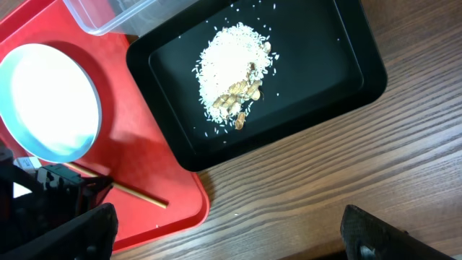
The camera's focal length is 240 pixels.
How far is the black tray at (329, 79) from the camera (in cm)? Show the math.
True size ≈ 27.0 cm
Edges: (148, 106), (366, 19)
Apparent size = √((366 − 148)² + (106 − 19)²) = 235 px
Distance = focal length × true size / apparent size = 240 × 27.0 / 235 = 27.6 cm
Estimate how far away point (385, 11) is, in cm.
26.4
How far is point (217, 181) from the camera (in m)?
0.357
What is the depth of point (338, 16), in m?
0.272
